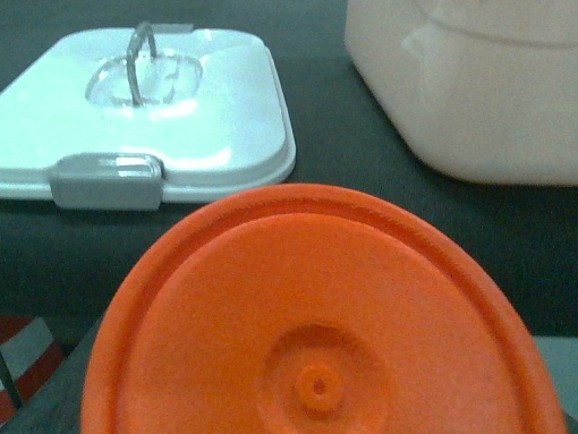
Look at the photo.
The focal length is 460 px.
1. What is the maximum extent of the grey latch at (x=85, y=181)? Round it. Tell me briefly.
Around 7cm long.
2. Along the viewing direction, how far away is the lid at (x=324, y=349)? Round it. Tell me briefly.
Roughly 7cm from the viewpoint.
